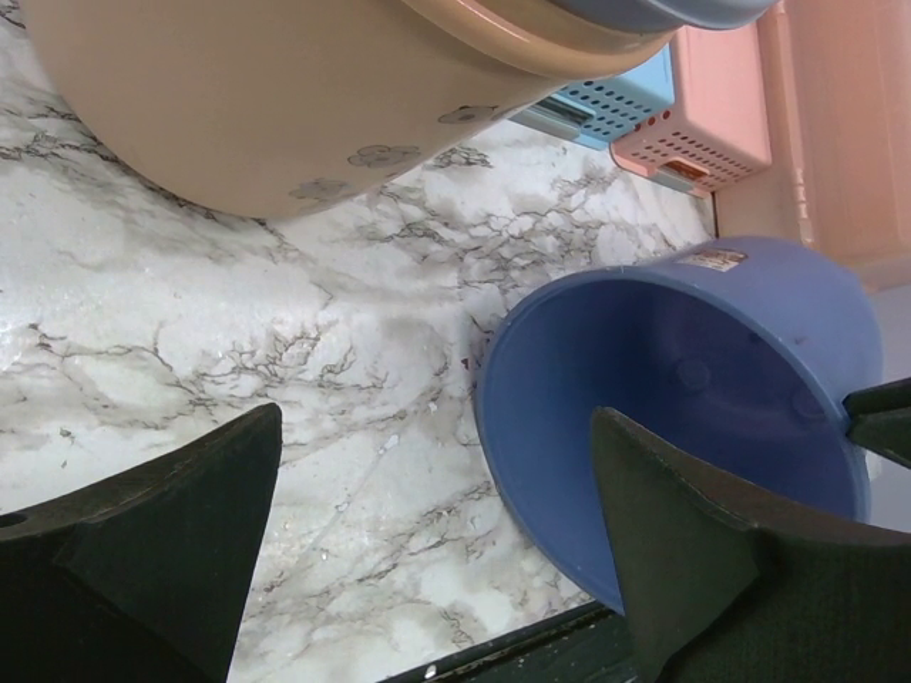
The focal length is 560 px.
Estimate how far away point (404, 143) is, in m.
0.22
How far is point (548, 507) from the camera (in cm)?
43.3
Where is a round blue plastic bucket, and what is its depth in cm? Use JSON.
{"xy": [652, 347], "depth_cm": 45.2}
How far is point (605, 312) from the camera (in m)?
0.43
